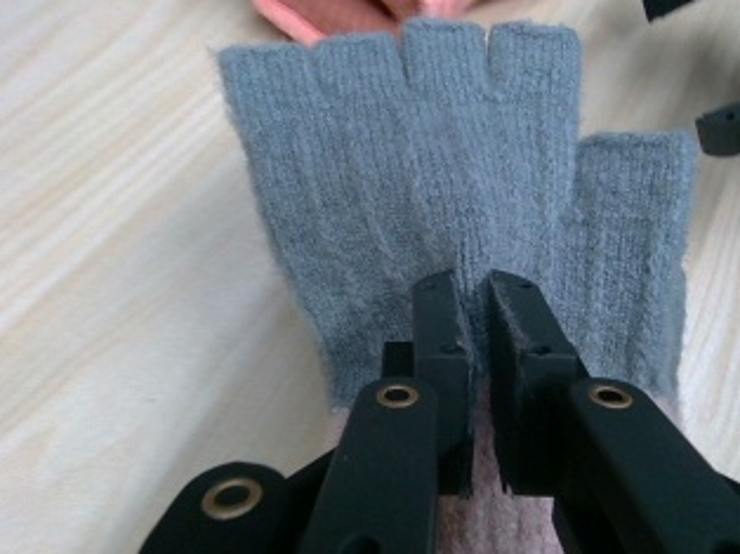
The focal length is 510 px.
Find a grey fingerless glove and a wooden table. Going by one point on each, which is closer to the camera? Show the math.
Grey fingerless glove: at (446, 177), depth ≈ 11.6 cm
Wooden table: at (69, 236), depth ≈ 17.5 cm
Depths: 11.6 < 17.5
Closer to the camera: grey fingerless glove
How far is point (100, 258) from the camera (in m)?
0.174
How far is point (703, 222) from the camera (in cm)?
23.6
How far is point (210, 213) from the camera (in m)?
0.189
